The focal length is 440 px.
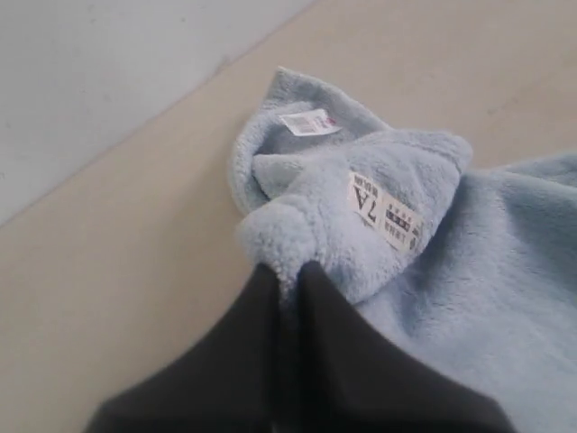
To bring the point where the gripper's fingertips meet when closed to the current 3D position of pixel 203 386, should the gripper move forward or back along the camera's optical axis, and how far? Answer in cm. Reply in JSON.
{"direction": "back", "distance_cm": 6.0}

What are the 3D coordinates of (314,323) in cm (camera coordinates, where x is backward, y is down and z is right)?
(-8.4, 2.4, 0.5)

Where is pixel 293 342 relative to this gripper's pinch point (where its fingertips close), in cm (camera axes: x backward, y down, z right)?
(1.2, 0.3, 0.0)

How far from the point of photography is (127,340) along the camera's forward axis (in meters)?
0.32

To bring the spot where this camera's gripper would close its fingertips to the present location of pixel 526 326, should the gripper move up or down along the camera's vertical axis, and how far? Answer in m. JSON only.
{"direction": "down", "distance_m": 0.031}

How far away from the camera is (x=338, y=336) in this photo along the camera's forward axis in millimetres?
78

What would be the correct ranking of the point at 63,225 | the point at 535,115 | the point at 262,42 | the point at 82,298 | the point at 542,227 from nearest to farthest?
the point at 542,227 → the point at 535,115 → the point at 82,298 → the point at 63,225 → the point at 262,42

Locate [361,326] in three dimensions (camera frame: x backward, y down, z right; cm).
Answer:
(-8.2, 2.4, 1.4)

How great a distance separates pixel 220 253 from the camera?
0.33 metres

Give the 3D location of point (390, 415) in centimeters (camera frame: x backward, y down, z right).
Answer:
(-5.1, 2.5, 1.2)

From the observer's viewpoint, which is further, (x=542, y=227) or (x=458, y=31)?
(x=458, y=31)

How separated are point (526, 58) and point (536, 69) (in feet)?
0.05

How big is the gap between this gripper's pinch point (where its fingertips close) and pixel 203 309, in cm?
20.3

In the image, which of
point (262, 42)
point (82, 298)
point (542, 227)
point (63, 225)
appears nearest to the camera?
point (542, 227)

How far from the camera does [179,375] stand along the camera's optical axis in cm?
6.4

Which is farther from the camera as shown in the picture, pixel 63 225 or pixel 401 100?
pixel 63 225

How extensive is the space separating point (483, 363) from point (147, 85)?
1.163 ft

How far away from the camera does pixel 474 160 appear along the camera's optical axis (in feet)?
0.99

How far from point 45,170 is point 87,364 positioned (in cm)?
19.0

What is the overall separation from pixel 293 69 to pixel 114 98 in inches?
6.57

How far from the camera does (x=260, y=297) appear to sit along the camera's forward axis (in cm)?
9.3

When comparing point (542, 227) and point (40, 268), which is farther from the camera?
point (40, 268)

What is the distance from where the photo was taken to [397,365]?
68 mm

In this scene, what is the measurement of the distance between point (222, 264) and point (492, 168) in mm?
197

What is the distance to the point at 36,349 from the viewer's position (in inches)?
13.30

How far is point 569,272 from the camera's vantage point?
223mm

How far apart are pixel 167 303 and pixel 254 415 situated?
0.942ft
